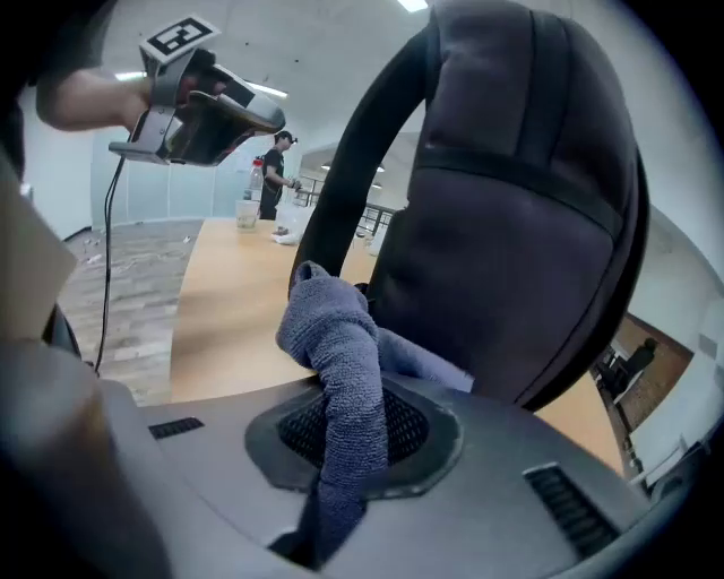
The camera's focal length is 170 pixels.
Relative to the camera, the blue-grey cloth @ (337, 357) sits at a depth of 0.07 m.
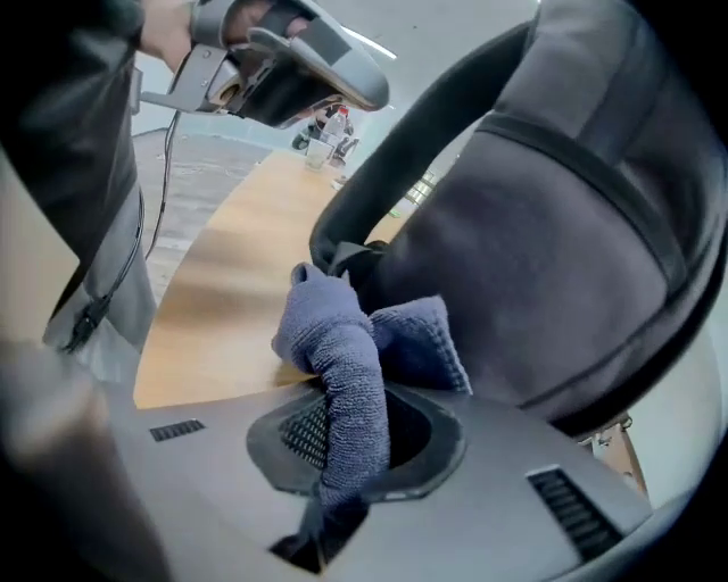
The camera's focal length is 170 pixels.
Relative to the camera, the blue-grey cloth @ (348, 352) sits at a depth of 0.07 m.
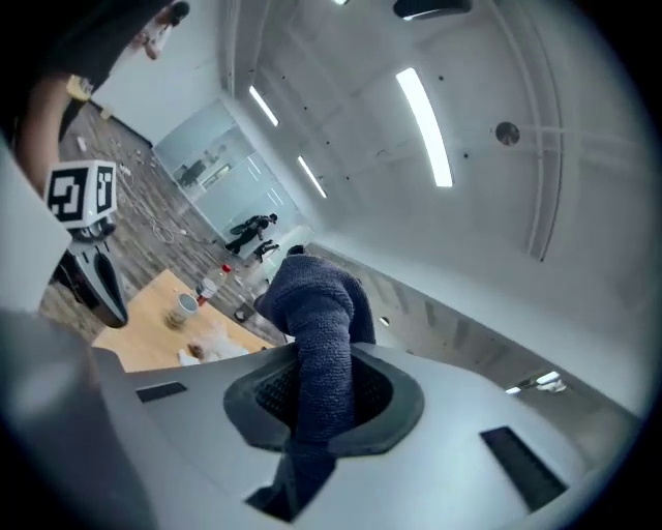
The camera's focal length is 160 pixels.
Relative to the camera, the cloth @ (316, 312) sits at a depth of 0.08 m.
